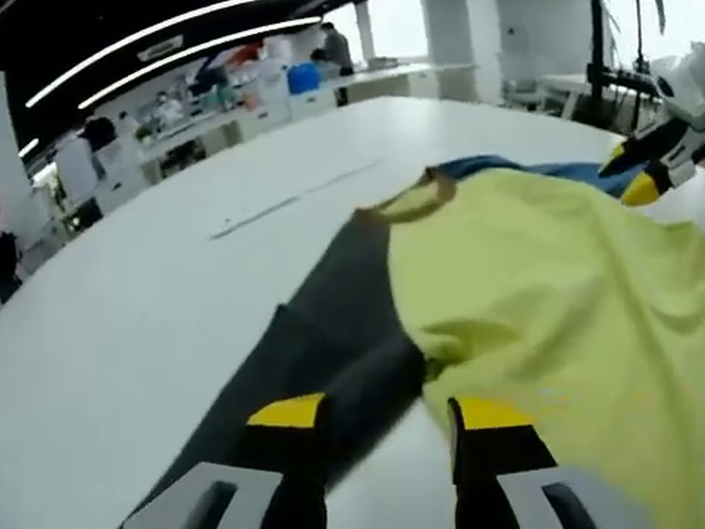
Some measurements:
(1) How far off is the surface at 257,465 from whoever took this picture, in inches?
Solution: approximately 2.7 in
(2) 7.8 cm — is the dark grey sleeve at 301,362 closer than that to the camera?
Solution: no
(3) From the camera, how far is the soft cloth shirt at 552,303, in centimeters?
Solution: approximately 17.7 cm
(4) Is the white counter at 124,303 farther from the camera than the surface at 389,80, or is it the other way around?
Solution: the surface at 389,80
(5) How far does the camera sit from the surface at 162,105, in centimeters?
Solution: approximately 434.3 cm
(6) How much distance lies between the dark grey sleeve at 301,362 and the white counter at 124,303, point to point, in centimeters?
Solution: approximately 28.4 cm
